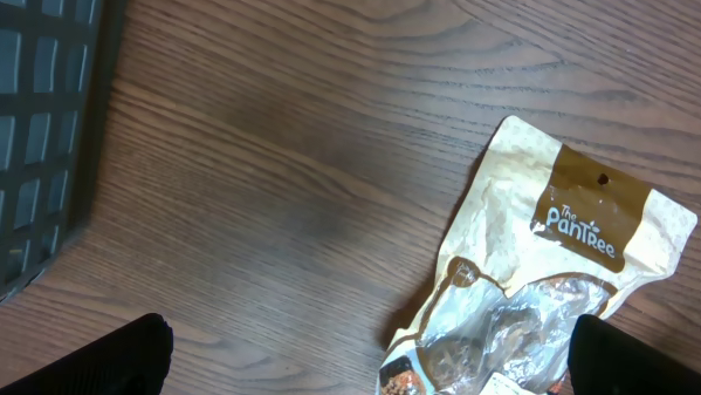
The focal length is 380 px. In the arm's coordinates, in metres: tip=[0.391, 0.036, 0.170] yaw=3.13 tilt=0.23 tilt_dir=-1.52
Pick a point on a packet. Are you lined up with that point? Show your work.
Packet: pixel (567, 235)
Going straight down, the gripper lands at: (367, 194)
Offset right in the image ≈ 0.131 m
Offset up in the image ≈ -0.019 m
Image right, in the arm's axes = (cos(yaw), sin(yaw)) = (cos(3.13), sin(3.13)) = (-1.000, 0.012)
Image up, in the arm's axes = (-sin(yaw), cos(yaw)) = (-0.012, -1.000)
Move = offset right × image right + offset up × image up = 0.131 × (-1.000, 0.012) + (-0.019) × (-0.012, -1.000) = (-0.131, 0.021) m
Target = tip + move = (0.391, 0.036) + (-0.131, 0.021) = (0.260, 0.057) m
Distance to move = √((-0.131)² + 0.021²) = 0.133 m
Lined up (within 0.02 m)? 0.133 ≥ 0.02, so no
